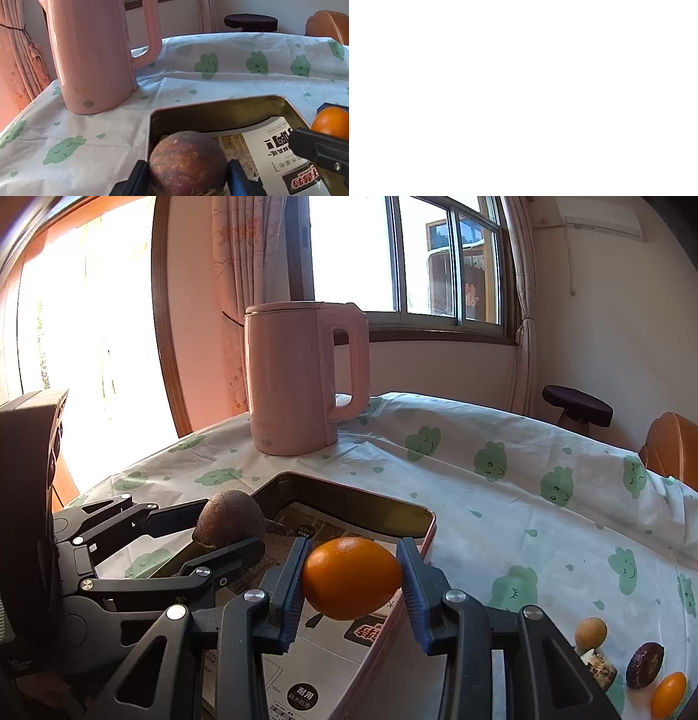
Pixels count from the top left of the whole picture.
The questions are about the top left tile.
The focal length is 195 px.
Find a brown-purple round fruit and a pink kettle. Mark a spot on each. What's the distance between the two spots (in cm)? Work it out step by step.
Brown-purple round fruit: at (188, 168), depth ≈ 9.7 cm
Pink kettle: at (94, 40), depth ≈ 24.1 cm
Offset across the image ≈ 18.8 cm
Depth offset = 24.1 − 9.7 = 14.4 cm
Straight-line distance = √(offset across the image² + depth offset²) = √(18.8² + 14.4²) = 23.7 cm
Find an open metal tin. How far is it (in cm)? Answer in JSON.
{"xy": [209, 109], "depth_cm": 20.6}
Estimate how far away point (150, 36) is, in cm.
29.4
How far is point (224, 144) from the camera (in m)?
0.209
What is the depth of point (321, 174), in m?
0.140
